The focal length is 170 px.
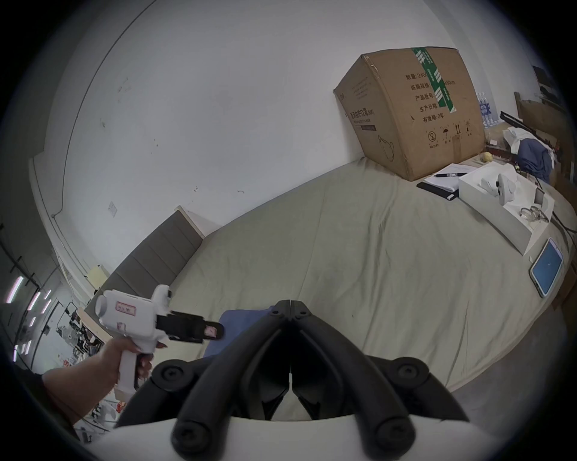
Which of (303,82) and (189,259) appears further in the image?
(189,259)

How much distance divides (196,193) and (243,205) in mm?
424

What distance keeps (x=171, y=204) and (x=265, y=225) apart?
1.10 meters

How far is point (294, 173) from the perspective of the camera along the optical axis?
1.15m

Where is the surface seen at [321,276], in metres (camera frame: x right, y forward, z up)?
(0.081, 0.408, -0.114)

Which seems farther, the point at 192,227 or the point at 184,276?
the point at 192,227

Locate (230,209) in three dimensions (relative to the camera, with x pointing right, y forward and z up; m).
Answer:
(-0.472, 1.338, 0.176)

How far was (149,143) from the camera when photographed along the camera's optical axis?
1033mm

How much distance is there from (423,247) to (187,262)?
4.681 ft

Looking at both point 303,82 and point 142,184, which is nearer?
point 303,82

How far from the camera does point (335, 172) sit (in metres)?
1.03

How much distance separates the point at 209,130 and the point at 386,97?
112.2 centimetres

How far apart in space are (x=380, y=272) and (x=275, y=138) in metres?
1.04

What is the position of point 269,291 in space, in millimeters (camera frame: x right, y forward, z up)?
(-52, 458, -169)

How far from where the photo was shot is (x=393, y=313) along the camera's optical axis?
0.798 feet

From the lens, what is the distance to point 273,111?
0.93 metres

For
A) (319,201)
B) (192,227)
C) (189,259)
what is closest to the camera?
(319,201)

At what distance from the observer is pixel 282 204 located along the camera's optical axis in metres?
1.01

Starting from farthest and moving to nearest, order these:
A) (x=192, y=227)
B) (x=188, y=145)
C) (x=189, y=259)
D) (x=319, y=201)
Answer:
1. (x=192, y=227)
2. (x=189, y=259)
3. (x=188, y=145)
4. (x=319, y=201)

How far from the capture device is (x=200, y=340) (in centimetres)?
22.6

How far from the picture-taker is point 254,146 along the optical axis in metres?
1.06

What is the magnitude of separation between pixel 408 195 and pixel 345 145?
2.340 ft

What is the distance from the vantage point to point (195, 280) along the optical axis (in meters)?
0.79
